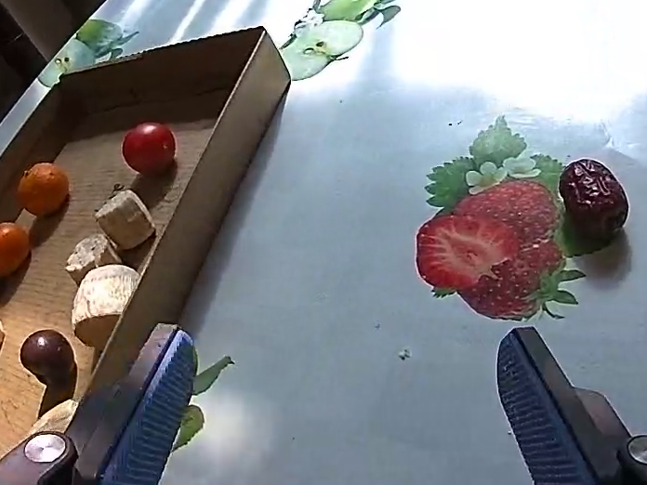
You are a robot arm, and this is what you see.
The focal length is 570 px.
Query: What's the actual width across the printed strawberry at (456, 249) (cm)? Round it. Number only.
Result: 4
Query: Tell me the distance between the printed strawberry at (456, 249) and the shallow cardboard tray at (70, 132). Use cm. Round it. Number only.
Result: 32
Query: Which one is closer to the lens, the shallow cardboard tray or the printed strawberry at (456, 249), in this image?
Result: printed strawberry
